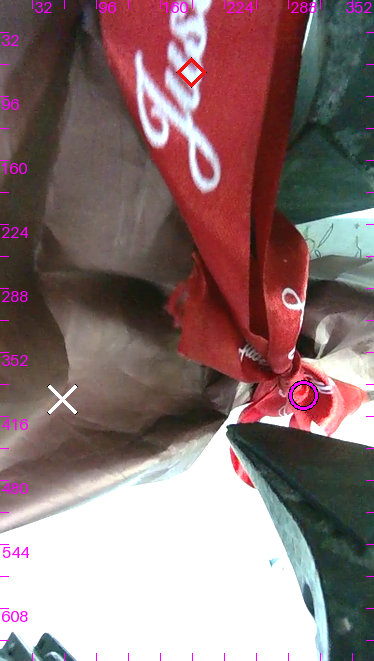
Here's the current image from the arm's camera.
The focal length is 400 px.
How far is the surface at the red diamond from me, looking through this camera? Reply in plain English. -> Roughly 2.1 inches.
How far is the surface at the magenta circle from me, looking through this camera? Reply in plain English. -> About 5.8 inches from the camera.
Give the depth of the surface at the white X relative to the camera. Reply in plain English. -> Roughly 4.0 inches from the viewpoint.
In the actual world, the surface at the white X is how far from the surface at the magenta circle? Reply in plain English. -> It's about 3.4 inches.
